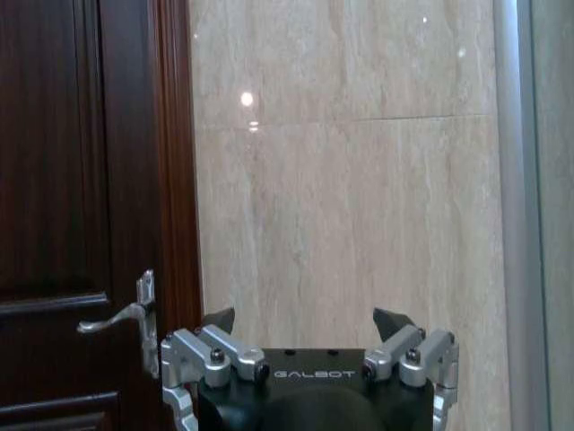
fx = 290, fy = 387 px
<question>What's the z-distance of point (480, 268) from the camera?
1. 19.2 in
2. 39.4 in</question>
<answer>1</answer>
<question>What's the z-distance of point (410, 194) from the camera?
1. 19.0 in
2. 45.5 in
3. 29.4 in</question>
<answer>1</answer>
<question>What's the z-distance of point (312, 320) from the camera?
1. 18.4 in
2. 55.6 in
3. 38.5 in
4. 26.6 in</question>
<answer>1</answer>
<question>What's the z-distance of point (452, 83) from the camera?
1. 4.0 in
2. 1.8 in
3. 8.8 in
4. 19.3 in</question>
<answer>4</answer>
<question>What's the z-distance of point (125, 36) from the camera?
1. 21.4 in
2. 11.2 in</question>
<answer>1</answer>
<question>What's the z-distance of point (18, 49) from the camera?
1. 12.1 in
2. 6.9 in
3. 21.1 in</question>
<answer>3</answer>
